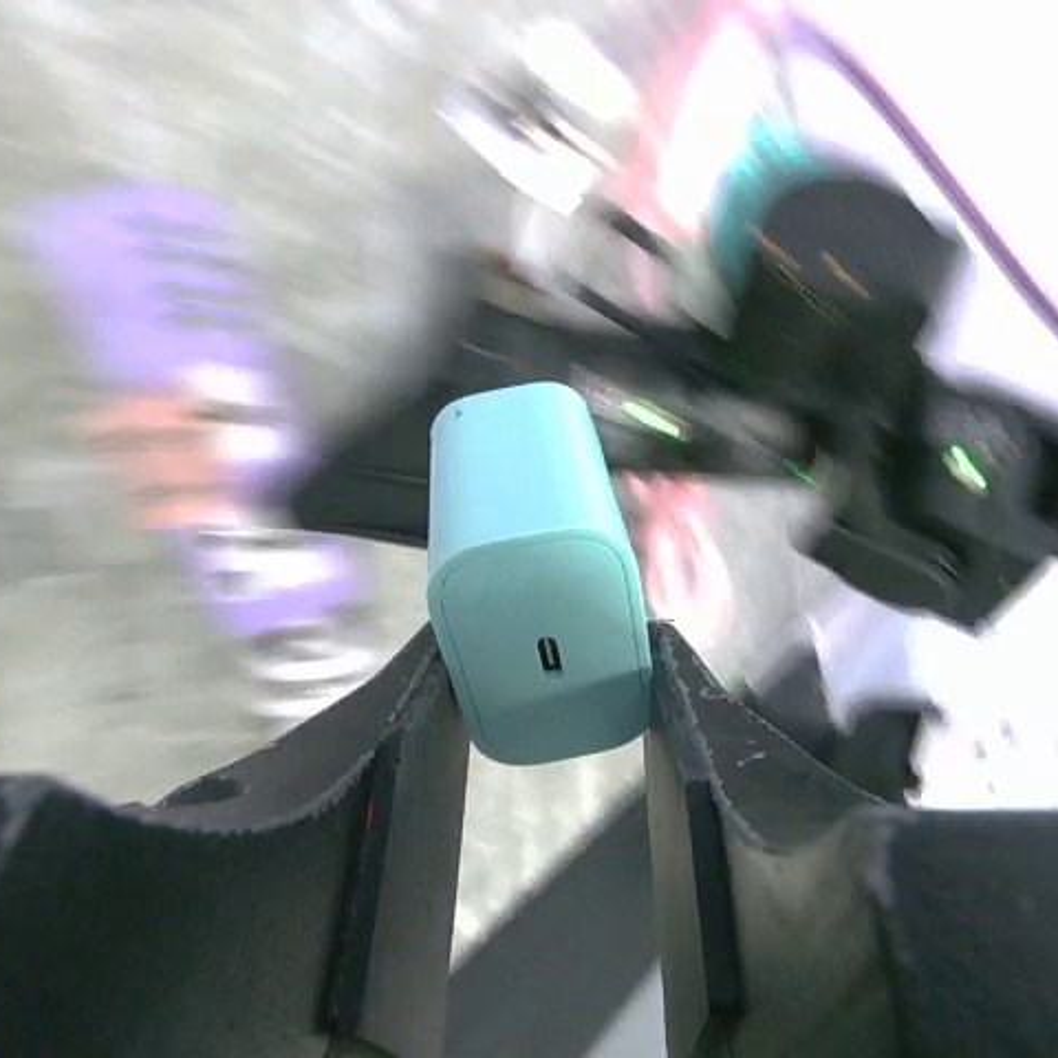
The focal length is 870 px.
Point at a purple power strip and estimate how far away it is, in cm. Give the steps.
Position in the image: (155, 287)
Edge pixels: (113, 189), (297, 630)
Apparent span = sqrt((297 - 113)**2 + (630 - 189)**2) = 478 px
Physical span ~ 18.4 cm
Depth = focal length * physical span / apparent span = 870 * 18.4 / 478 = 33.5 cm
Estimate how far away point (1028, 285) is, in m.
0.626
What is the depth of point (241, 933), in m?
0.055
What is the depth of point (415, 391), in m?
0.294
